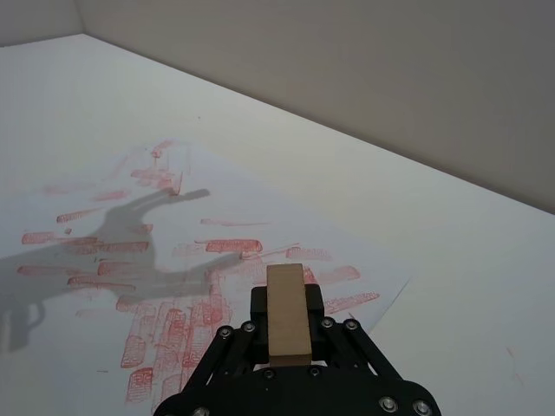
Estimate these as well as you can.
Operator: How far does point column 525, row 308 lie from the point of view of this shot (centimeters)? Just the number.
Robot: 23.2
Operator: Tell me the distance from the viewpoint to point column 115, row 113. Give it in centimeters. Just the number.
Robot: 43.1
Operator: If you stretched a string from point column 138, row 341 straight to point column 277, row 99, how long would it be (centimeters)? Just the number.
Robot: 35.4
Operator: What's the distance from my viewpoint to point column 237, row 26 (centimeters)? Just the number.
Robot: 44.5
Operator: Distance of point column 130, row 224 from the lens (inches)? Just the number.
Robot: 11.0
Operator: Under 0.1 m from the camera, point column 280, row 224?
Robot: no
